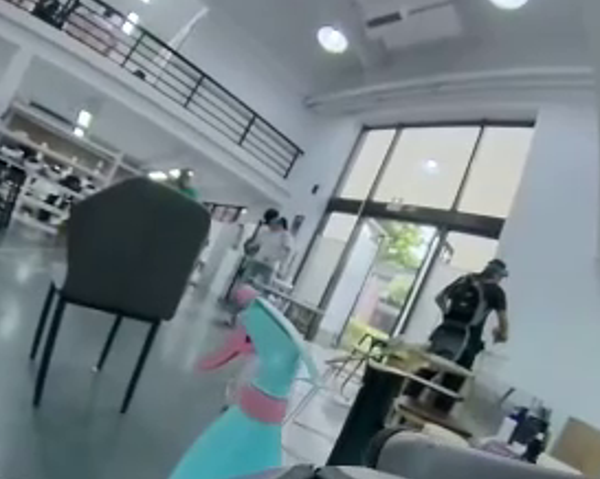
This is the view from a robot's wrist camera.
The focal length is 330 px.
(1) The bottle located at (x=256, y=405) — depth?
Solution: 18 cm
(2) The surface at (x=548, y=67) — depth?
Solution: 365 cm
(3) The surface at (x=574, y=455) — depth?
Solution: 215 cm
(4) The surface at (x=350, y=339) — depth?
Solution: 479 cm
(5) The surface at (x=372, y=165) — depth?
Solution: 611 cm
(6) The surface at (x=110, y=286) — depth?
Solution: 90 cm
